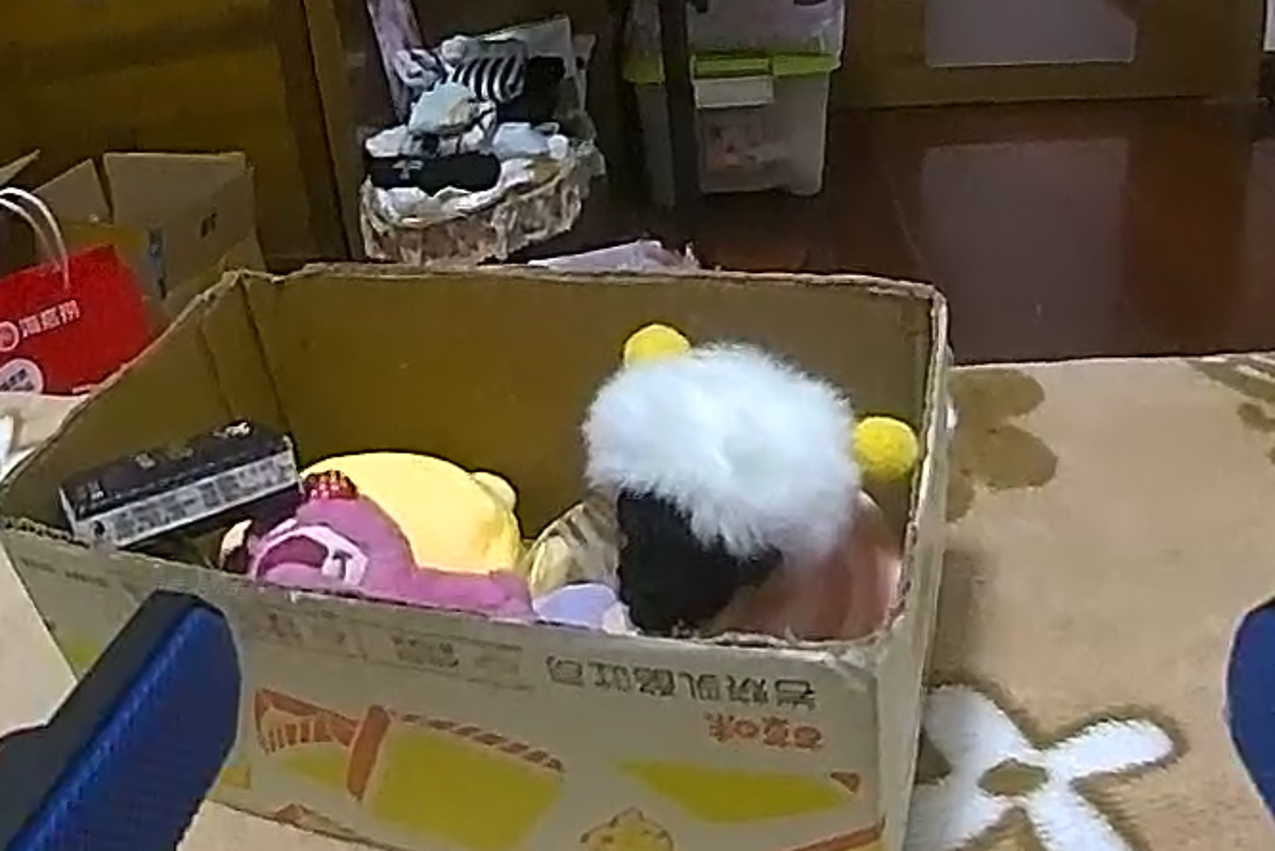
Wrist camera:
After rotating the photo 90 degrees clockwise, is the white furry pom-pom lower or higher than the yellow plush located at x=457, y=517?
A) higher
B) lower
B
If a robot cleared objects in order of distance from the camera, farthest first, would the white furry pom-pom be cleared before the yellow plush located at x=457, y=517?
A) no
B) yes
A
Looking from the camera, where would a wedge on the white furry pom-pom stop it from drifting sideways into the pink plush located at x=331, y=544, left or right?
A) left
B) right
A
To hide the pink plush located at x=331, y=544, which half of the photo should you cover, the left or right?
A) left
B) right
A
